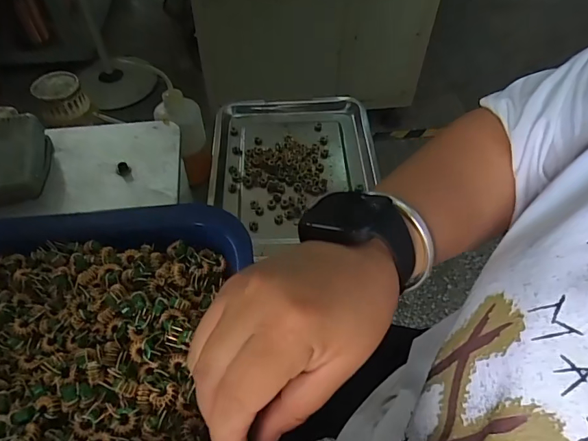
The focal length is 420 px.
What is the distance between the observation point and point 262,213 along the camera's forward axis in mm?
699

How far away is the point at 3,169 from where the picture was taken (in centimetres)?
35.4

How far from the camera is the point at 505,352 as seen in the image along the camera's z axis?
17.7 cm

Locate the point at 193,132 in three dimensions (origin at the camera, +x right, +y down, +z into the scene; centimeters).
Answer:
(-16.7, -14.6, 70.3)

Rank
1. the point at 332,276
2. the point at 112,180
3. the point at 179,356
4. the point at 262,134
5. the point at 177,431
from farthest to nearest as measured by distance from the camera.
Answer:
1. the point at 262,134
2. the point at 112,180
3. the point at 179,356
4. the point at 177,431
5. the point at 332,276

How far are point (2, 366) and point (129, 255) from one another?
0.099 m

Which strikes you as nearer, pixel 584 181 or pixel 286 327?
pixel 286 327

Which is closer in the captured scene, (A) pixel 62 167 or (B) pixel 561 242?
(B) pixel 561 242

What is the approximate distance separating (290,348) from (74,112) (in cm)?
53.7

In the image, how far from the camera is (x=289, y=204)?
0.705 m

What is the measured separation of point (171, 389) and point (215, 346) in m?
0.065

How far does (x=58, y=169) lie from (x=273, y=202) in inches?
14.61

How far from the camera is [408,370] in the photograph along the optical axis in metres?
0.345

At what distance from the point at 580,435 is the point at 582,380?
19 millimetres

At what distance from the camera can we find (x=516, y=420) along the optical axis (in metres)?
0.164

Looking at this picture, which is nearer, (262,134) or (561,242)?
(561,242)

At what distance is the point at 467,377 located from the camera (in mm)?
196

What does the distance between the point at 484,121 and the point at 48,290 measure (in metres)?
0.327

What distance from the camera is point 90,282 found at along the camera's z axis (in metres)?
0.272

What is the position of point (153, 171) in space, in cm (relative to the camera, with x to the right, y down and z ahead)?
(-13.1, -4.5, 38.9)

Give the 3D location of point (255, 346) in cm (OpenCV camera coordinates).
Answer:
(-1.5, 5.1, 16.8)

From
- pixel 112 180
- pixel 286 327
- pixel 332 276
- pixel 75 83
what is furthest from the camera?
pixel 75 83

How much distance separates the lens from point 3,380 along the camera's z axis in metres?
0.249
